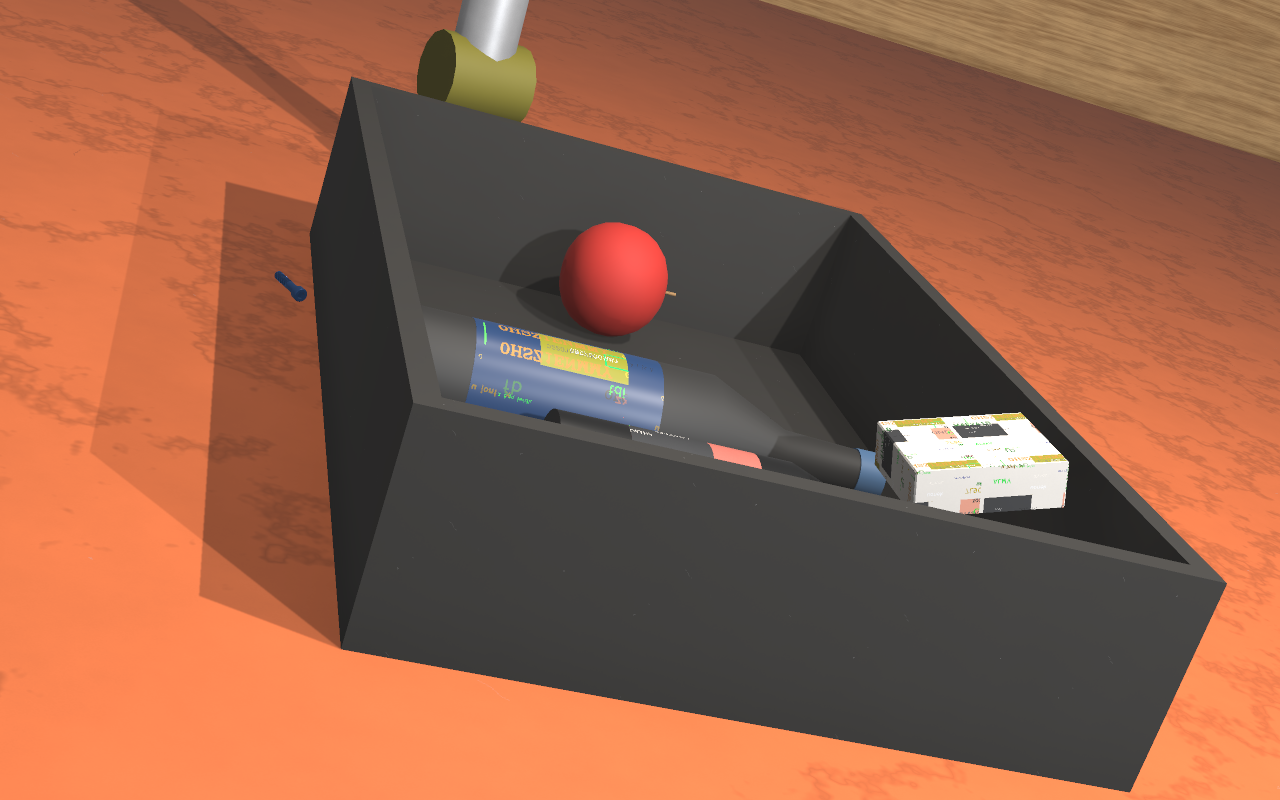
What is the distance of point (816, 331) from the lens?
4.693 feet

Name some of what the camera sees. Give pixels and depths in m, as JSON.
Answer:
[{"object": "bolt", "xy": [293, 288], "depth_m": 1.213}]

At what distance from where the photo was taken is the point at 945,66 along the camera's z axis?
11.960ft

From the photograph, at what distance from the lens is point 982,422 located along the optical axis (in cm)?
101.9

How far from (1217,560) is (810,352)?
13.21 inches

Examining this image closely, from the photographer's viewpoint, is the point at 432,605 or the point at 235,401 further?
the point at 235,401

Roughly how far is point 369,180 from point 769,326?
443mm

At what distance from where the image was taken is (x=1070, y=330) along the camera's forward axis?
6.042ft

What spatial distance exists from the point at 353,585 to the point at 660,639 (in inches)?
5.50

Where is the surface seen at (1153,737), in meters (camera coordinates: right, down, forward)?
(0.252, 0.166, 0.917)

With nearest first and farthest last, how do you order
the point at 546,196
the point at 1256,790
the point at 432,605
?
the point at 432,605, the point at 1256,790, the point at 546,196

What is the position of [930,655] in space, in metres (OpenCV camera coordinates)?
(0.136, 0.120, 0.873)

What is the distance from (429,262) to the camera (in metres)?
1.369

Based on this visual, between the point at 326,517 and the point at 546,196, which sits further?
the point at 546,196

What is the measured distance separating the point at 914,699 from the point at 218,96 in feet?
3.288

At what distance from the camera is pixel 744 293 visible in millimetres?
1425

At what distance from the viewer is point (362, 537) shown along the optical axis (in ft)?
2.709

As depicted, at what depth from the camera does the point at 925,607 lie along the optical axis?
863 millimetres
